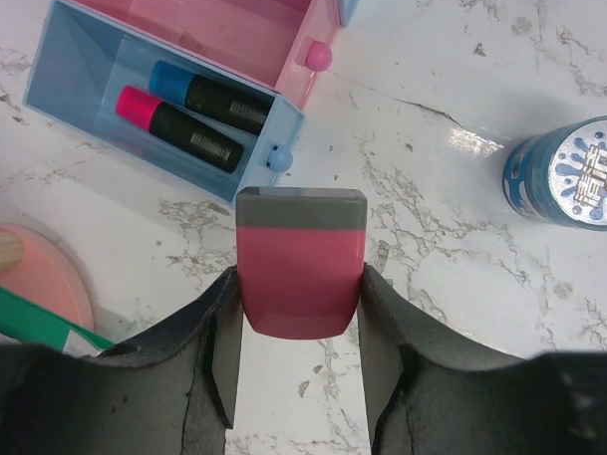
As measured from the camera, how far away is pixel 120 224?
33.6cm

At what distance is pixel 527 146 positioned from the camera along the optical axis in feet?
0.836

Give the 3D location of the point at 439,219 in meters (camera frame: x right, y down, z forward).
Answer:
(0.103, -0.006, 0.295)

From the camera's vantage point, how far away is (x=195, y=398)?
3.10 inches

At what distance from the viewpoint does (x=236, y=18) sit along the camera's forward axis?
30.2cm

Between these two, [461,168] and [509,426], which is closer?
[509,426]

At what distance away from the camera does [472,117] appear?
0.285m

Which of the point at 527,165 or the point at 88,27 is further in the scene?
the point at 88,27

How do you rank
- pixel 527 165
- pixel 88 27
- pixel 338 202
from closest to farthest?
pixel 338 202
pixel 527 165
pixel 88 27

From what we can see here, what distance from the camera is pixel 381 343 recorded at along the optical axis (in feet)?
0.332

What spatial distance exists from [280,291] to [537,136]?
224 millimetres

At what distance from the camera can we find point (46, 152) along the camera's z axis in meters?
0.341

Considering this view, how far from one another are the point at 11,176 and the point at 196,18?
0.714 feet

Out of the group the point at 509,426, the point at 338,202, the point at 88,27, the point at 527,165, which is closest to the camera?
the point at 509,426

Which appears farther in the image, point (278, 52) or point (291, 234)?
point (278, 52)

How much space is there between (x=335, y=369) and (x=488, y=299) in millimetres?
132

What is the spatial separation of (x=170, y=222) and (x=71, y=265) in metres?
0.093

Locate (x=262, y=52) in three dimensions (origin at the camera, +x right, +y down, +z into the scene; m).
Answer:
(-0.032, -0.136, 0.301)

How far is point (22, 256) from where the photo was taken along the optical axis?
31.8 cm

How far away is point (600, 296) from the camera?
282 millimetres

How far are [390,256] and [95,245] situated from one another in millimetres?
252

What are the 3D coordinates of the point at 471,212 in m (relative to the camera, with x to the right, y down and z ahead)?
(0.126, -0.011, 0.291)

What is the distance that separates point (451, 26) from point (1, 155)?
0.393 m
